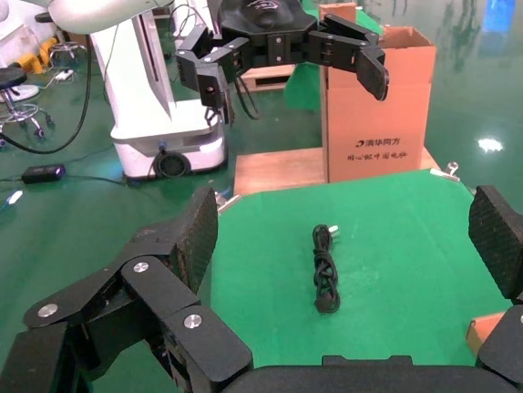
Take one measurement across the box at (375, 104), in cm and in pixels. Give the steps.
Actual size ~ 41.6 cm
Opposite edges: (322, 104), (428, 104)
Size in the image = 428 - 322 = 106 px
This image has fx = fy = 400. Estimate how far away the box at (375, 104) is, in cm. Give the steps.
Depth = focal length * actual size / size in the image = 400 * 41.6 / 106 = 157.0 cm
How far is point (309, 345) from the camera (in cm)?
62.8
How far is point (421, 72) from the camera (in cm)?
146.6
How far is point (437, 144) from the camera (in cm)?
208.2
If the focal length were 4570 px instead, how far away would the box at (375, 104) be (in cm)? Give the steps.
Depth = focal length * actual size / size in the image = 4570 * 41.6 / 106 = 1793.5 cm
